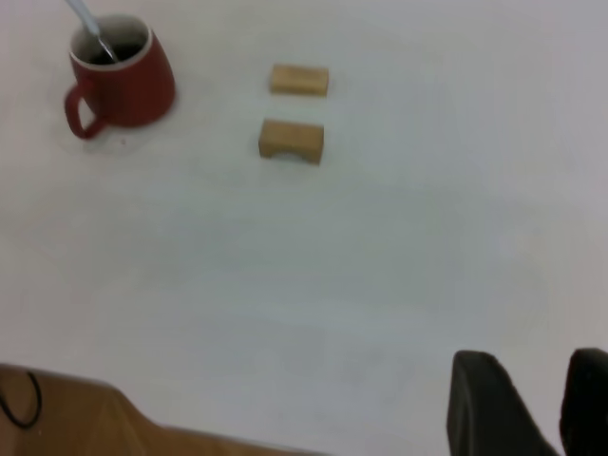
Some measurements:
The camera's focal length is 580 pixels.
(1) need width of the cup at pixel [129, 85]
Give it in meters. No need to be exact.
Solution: 0.09m
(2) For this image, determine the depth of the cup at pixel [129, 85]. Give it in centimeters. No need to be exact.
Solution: 55cm
